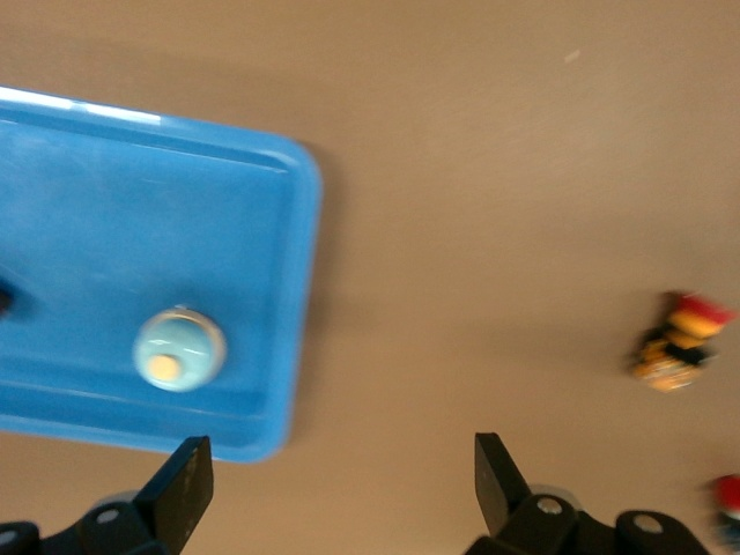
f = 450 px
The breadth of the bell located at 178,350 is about 65 mm.
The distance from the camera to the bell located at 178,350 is 328 mm.
